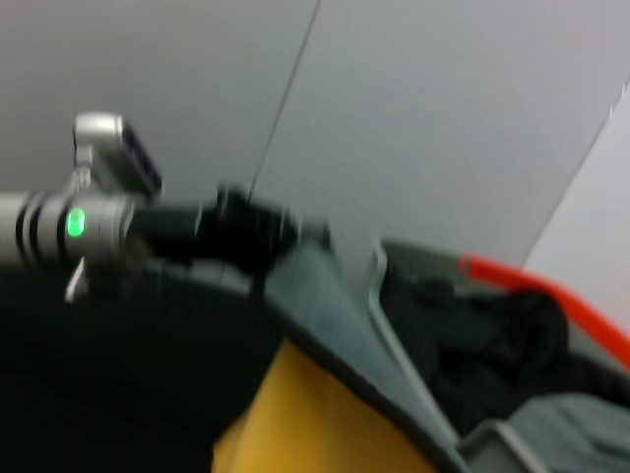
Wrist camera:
<question>What's the distance to point (41, 161) from the camera position?</question>
<answer>Approximately 69.3 centimeters</answer>
<question>What's the distance from my viewpoint to point (470, 386)?</question>
<answer>Approximately 45.0 centimeters</answer>
<question>Please estimate how far point (480, 417) lies from point (609, 99).</question>
<answer>Approximately 52.4 centimeters</answer>
